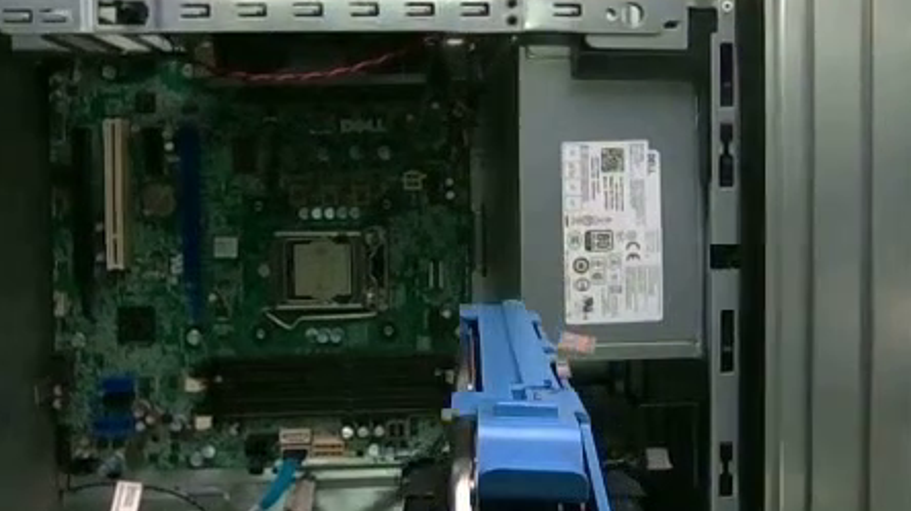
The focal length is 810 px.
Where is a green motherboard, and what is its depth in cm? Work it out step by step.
Position in the image: (265, 241)
Edge pixels: (54, 264), (470, 264)
Span in pixels = 470 - 54 = 416 px
Actual span ≈ 24.0 cm
Distance = focal length · actual span / span in pixels = 810 · 24.0 / 416 = 46.7 cm
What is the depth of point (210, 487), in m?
0.47
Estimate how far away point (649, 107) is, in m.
0.34
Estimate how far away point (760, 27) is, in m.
0.33
